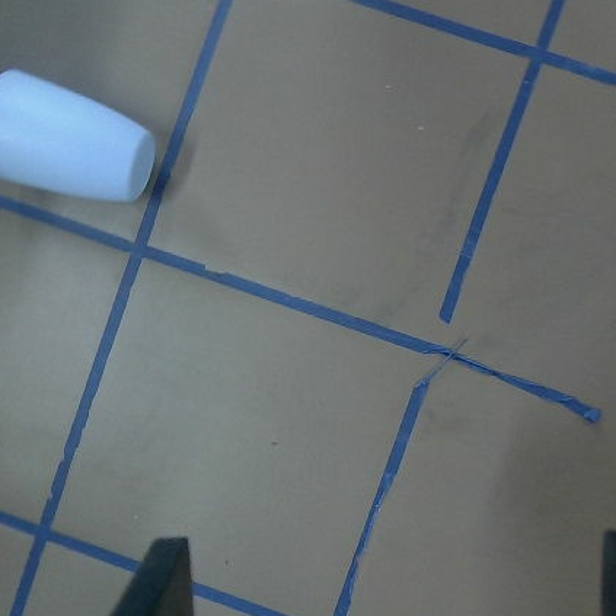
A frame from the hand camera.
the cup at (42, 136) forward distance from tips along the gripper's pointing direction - 31.7 cm
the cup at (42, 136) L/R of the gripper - Left
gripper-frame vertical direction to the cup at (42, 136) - Up
